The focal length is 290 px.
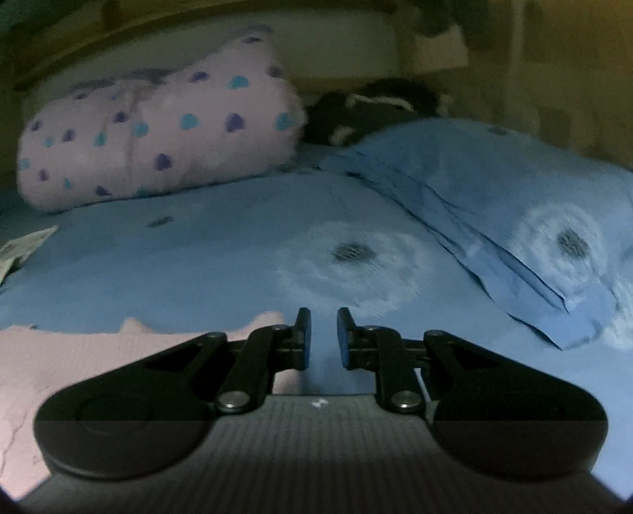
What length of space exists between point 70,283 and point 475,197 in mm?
586

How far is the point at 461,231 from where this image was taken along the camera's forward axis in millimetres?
326

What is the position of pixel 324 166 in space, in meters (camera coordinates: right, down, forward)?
(0.006, -0.204, 0.726)

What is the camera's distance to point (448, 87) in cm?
85.2

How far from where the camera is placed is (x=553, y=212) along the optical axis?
246 mm

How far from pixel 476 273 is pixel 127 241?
0.525 meters

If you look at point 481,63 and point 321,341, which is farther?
point 481,63

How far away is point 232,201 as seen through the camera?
21.96 inches

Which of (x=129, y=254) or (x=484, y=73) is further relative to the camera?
(x=484, y=73)

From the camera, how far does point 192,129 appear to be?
577mm

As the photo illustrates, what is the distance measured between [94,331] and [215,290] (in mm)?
150

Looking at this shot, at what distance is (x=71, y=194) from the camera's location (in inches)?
22.86

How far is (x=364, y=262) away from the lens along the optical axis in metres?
0.330

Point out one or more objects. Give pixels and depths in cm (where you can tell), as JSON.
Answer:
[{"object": "sweater", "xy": [59, 364]}, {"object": "blue pillow", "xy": [514, 206], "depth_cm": 28.4}]

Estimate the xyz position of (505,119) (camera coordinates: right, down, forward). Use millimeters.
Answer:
(491, -343, 623)

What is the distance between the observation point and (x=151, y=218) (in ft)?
1.707

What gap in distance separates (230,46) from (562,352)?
88.2 cm

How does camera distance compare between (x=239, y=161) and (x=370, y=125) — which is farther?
(x=370, y=125)
